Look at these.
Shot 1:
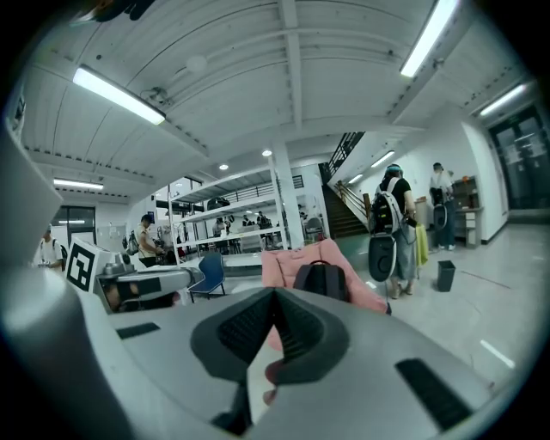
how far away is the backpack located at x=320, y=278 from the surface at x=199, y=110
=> I get 250cm.
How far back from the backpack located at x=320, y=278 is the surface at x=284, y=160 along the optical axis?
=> I'd say 144cm.
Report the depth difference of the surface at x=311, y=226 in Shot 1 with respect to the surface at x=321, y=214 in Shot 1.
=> Roughly -59cm.
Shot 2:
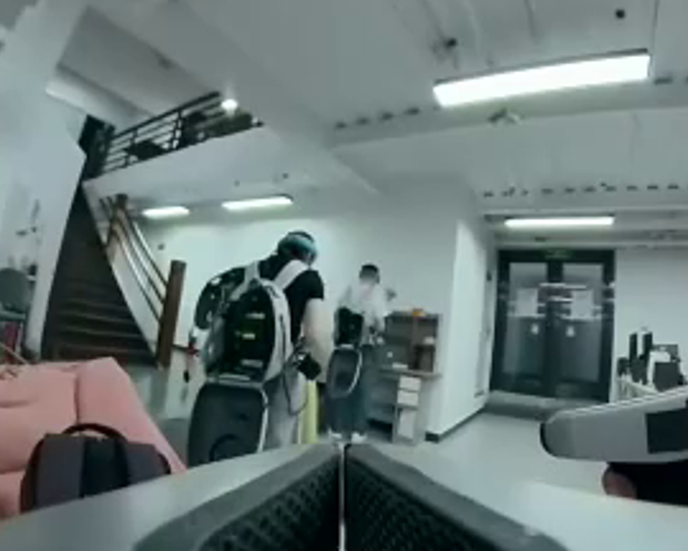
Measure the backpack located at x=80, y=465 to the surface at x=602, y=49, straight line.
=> Looks like 303cm.
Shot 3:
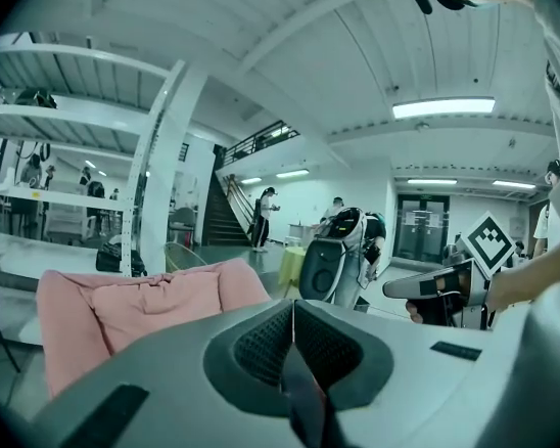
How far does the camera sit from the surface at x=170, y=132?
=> Depth: 110cm.
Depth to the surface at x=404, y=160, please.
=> It's 286cm away.
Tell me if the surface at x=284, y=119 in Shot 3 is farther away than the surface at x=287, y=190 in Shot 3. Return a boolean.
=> False
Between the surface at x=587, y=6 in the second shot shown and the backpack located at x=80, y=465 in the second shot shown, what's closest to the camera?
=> The nearer one is the backpack located at x=80, y=465 in the second shot shown.
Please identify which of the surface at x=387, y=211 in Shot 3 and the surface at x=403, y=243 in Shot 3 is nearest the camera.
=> The surface at x=387, y=211 in Shot 3 sits closer.
